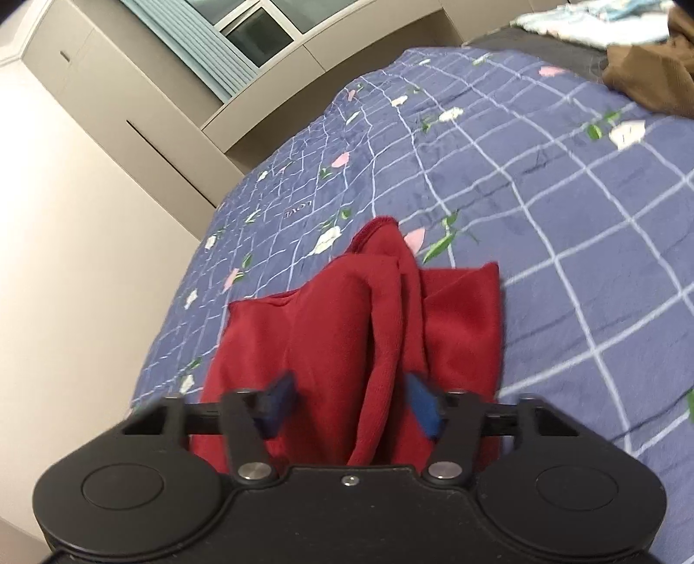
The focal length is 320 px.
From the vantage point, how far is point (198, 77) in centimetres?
153.2

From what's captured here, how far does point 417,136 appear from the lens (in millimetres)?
404

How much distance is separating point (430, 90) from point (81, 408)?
149.8 cm

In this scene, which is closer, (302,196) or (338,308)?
(338,308)

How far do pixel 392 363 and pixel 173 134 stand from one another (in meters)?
1.81

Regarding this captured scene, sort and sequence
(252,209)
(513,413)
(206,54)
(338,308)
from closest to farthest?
(513,413) → (338,308) → (252,209) → (206,54)

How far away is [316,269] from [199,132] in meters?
1.53

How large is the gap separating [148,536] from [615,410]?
0.17m

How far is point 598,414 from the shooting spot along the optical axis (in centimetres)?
11.1

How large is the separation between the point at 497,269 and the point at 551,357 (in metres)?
0.06

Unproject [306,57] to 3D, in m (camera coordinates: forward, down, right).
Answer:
(1.178, -1.113, -0.206)

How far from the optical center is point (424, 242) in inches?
10.27

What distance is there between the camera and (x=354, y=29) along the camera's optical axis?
1085mm

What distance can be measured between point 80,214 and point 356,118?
1.43 m

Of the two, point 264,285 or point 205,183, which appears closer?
point 264,285

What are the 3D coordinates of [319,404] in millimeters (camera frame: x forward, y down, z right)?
(135, 45, -14)

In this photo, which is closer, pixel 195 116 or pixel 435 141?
pixel 435 141

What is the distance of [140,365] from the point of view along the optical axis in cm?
121.1

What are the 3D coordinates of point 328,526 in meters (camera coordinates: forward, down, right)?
(0.043, 0.036, -0.004)

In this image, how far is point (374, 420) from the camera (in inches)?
5.03

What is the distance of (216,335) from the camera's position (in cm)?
42.2

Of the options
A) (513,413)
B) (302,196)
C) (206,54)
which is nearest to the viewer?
(513,413)

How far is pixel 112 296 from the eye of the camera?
1.20m
